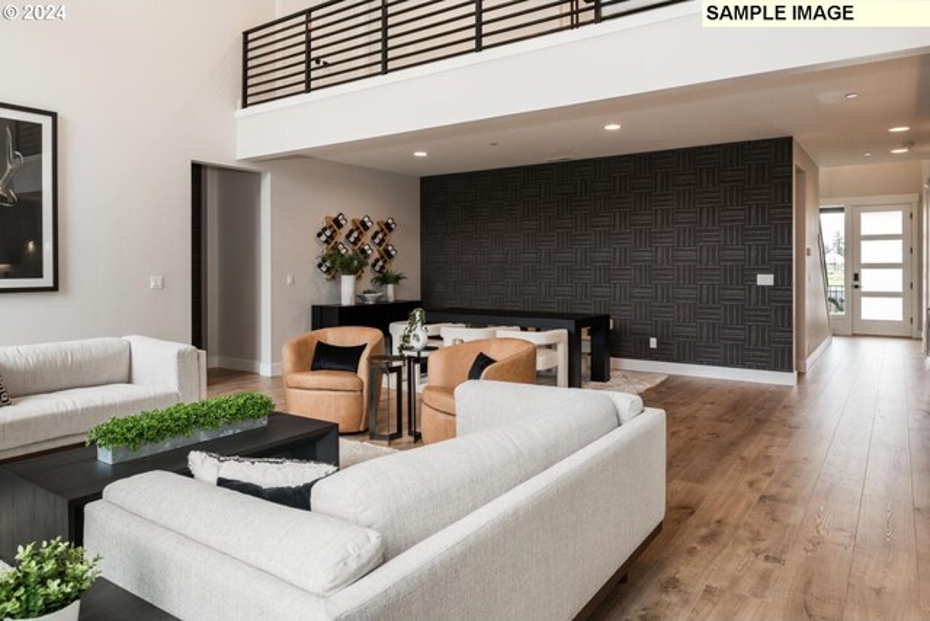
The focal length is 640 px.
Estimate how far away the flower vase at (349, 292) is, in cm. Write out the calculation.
Edges: (348, 275), (347, 305)
True size ≈ 35.7 cm
Apparent size = √((348 − 347)² + (305 − 275)²) = 30 px
Depth = focal length × true size / apparent size = 640 × 35.7 / 30 = 761.6 cm
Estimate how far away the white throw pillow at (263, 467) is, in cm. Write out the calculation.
Edges: (187, 458), (336, 471)
True size ≈ 37.6 cm
Apparent size = √((336 − 187)² + (471 − 458)²) = 150 px
Depth = focal length × true size / apparent size = 640 × 37.6 / 150 = 160.4 cm
